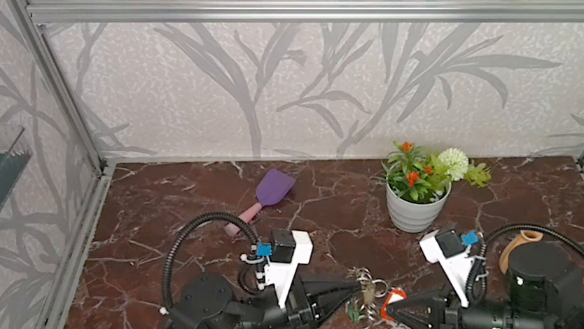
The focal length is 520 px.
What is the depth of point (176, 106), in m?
1.154
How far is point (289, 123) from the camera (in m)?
1.201
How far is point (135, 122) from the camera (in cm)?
118.2
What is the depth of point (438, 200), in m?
1.032
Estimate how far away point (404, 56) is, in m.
1.069
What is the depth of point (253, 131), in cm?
120.8
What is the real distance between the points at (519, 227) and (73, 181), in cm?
99.7
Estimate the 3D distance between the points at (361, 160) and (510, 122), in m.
0.358
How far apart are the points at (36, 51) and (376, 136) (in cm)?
73.2
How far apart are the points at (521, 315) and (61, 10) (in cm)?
92.5
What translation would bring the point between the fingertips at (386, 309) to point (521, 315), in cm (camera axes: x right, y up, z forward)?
13.9, 1.1, -8.9
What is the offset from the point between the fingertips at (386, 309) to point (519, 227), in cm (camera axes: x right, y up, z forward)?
15.0, 10.8, -5.3
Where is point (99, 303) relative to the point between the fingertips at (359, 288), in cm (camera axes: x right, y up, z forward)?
-47.7, -7.9, 32.3
